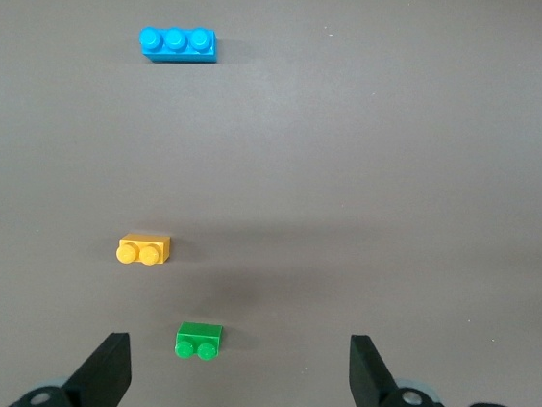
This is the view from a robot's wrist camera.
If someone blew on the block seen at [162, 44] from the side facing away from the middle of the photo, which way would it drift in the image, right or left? right
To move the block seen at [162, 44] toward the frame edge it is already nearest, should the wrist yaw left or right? right
